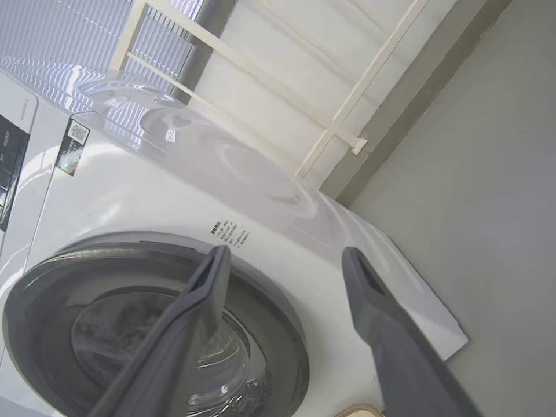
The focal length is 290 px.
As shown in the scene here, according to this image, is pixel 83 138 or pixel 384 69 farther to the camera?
pixel 384 69

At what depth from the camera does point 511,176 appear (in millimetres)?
593

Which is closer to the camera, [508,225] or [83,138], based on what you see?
[83,138]

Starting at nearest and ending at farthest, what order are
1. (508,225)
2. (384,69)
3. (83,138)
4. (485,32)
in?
(83,138), (508,225), (485,32), (384,69)

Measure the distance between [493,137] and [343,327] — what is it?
0.60 m

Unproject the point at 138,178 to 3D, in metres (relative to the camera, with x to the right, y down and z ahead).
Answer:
(-0.166, -0.035, 0.340)

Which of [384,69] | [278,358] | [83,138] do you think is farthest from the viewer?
[384,69]

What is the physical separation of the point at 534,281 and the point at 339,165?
31.79 inches

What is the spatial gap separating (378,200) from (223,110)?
66.2 cm

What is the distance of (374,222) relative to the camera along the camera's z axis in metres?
0.95

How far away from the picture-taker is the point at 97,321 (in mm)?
459

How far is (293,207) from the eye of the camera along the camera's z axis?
50.4 cm

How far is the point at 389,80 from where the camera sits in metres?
1.14

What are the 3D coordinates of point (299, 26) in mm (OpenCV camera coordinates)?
(74, -641, 1002)

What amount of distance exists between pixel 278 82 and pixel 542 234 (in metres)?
0.85

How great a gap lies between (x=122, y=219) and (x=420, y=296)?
0.50 m

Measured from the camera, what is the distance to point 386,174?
1036 mm

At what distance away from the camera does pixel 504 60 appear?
78.4cm

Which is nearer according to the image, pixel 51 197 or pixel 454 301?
pixel 51 197

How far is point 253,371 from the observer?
458 millimetres

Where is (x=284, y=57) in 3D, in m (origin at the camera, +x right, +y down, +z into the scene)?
(0.023, -0.548, 1.039)

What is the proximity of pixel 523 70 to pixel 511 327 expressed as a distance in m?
0.65

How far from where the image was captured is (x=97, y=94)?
40.8 cm
